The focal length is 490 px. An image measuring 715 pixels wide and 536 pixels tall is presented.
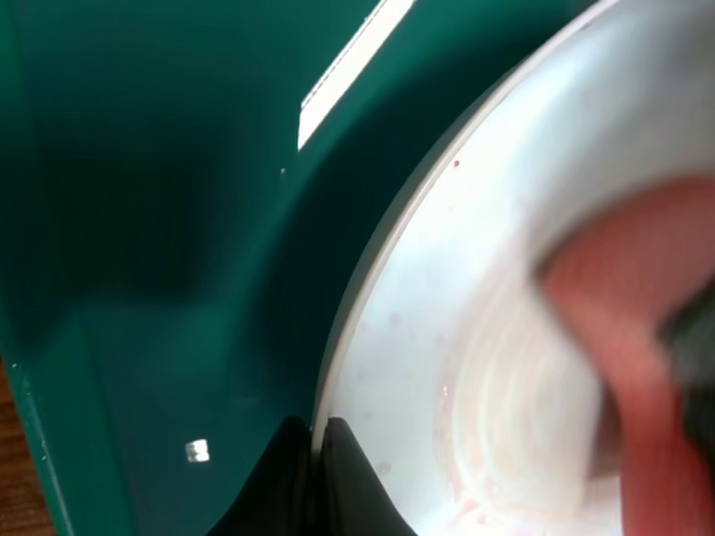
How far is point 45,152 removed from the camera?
0.099 meters

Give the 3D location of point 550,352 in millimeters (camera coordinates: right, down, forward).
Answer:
(46, 20, 121)

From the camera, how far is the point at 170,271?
0.113 meters

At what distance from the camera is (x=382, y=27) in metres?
0.109

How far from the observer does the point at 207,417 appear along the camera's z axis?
0.413 feet

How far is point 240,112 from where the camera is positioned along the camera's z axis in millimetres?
107

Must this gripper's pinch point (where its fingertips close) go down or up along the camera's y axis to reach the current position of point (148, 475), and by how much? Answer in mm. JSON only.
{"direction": "down", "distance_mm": 22}

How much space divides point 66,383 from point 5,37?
7.6cm

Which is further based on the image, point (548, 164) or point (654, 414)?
point (654, 414)

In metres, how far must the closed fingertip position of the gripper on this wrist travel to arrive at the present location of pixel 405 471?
0.033

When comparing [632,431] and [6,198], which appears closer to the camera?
[6,198]

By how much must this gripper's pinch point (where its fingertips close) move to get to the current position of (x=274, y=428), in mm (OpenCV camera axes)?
(-13, 10, 36)

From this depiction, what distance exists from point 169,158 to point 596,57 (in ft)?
0.305

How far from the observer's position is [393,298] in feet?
0.338

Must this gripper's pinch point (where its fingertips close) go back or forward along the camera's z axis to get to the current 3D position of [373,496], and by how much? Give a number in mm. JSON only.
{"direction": "back", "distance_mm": 31}

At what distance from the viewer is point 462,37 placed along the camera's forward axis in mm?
114

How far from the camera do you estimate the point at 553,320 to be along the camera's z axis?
11.9 centimetres

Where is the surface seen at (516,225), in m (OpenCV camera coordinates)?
(0.035, -0.009, 0.110)

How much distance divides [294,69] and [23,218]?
67 mm

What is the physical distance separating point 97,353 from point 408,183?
0.086 m

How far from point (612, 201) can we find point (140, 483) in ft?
0.453

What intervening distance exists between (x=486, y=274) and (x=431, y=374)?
2.6 cm

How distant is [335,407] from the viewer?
10.2cm

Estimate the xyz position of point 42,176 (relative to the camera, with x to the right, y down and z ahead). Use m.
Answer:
(-0.069, -0.020, 0.099)

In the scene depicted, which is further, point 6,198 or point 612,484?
point 612,484
